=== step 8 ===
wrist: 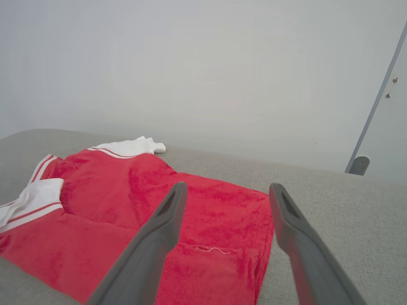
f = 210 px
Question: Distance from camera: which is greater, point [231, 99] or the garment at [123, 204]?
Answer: point [231, 99]

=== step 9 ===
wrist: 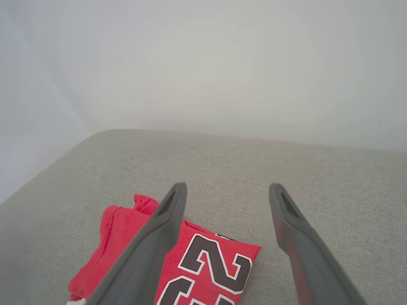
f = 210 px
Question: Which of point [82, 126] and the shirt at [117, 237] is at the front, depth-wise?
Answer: shirt at [117, 237]

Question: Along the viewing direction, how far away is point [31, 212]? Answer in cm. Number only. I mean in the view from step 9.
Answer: 47.7

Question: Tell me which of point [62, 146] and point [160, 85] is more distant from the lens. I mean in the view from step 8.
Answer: point [160, 85]

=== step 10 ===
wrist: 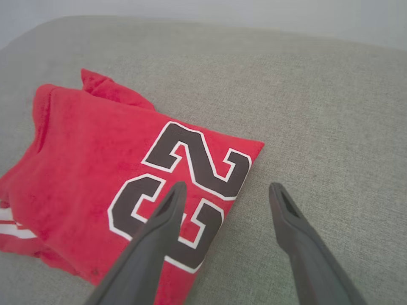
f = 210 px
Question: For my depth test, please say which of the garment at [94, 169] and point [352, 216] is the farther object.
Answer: garment at [94, 169]

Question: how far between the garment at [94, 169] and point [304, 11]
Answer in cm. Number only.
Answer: 53.7

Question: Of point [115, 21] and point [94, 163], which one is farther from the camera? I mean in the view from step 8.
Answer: point [115, 21]

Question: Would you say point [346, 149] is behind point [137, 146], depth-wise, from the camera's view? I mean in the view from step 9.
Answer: No

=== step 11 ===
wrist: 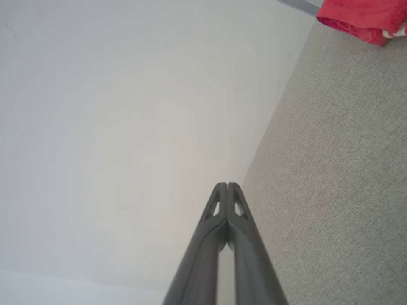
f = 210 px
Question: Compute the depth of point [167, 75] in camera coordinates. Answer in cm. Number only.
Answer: 51.7

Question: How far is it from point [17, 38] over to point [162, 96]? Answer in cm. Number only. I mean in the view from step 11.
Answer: 30.5

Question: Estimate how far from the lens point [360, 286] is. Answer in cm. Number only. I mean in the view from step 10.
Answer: 12.0

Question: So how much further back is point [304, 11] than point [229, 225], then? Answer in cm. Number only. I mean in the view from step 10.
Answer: 30.1

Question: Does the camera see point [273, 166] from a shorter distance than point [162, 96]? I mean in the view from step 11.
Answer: Yes

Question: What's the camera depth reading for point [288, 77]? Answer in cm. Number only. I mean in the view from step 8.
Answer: 49.0

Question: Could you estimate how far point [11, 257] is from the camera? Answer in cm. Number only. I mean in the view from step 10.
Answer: 19.8

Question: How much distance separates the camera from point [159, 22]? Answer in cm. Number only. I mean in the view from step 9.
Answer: 62.1

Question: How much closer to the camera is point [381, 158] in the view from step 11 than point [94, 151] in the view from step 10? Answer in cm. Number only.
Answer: 3.7

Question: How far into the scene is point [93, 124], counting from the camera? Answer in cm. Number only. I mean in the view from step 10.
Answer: 19.1

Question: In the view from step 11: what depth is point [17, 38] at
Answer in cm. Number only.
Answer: 46.5

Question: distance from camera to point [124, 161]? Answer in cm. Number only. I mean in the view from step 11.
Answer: 59.0

